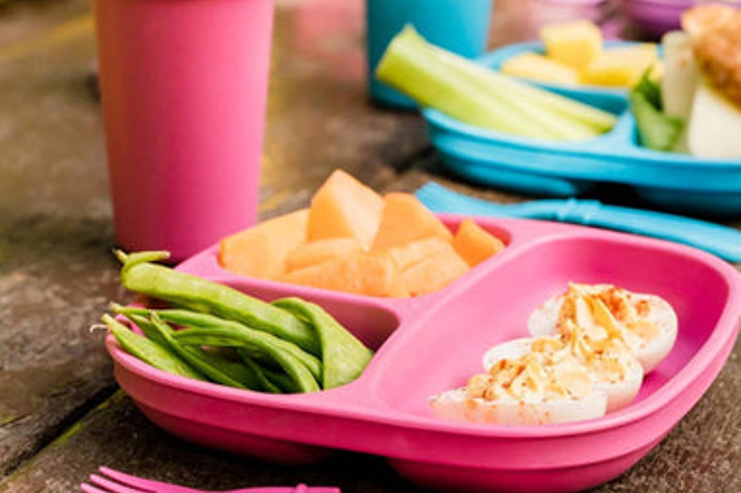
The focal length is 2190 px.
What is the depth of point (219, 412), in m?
0.670
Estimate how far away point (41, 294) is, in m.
0.804
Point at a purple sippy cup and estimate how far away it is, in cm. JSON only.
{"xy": [186, 62], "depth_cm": 81.0}
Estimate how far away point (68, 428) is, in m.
0.711
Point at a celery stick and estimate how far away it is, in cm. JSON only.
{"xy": [484, 93], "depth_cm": 92.8}
